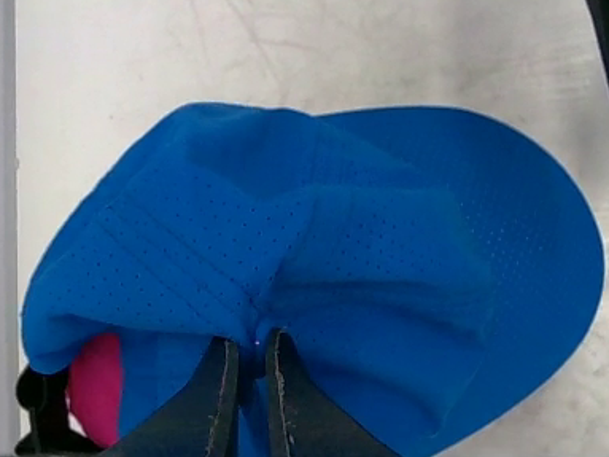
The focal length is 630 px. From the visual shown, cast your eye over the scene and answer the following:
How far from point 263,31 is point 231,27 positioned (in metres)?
0.029

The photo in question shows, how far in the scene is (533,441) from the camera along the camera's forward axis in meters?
0.387

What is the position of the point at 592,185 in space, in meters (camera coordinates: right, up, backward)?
(0.172, 0.025, -0.387)

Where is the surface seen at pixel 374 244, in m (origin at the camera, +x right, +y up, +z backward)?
(0.018, -0.004, -0.167)

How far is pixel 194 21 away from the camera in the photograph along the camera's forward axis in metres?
0.506

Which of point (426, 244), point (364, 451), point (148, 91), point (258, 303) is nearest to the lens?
point (364, 451)

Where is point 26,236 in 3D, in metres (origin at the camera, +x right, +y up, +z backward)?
(-0.259, -0.007, -0.564)

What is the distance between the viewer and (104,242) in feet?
0.515

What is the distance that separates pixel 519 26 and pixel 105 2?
0.342 metres

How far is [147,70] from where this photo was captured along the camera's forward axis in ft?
1.711

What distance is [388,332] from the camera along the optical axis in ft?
0.580

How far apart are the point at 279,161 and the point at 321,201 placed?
0.061 feet

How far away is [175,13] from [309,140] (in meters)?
0.382

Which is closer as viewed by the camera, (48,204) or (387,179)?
(387,179)

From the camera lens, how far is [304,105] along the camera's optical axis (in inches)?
18.25

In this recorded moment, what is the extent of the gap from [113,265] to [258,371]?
1.84 inches

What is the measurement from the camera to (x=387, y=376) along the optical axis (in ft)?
0.585

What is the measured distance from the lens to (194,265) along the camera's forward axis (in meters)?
0.152

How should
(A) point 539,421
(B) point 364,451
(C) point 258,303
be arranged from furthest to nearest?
(A) point 539,421 > (C) point 258,303 > (B) point 364,451

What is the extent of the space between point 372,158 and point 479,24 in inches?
10.81

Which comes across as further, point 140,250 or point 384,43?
point 384,43

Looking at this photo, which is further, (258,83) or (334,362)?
(258,83)

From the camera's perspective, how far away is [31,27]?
57.9 cm
